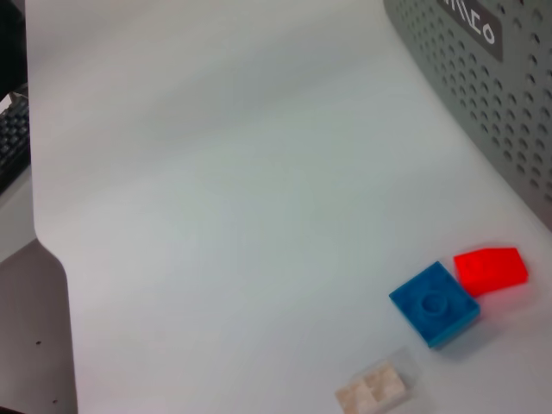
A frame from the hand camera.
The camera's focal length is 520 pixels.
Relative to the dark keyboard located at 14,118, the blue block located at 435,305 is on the right in the image.
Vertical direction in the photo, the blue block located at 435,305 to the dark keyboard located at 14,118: up.
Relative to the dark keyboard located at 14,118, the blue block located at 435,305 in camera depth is closer.
